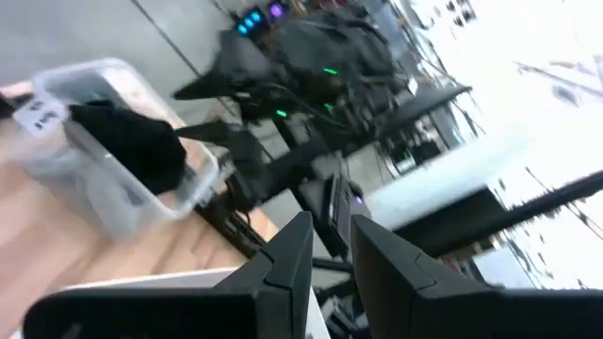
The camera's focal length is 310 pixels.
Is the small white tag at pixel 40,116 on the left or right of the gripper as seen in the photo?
Looks like left.
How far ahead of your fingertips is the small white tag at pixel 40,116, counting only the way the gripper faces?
Roughly 281 mm ahead of the tips.
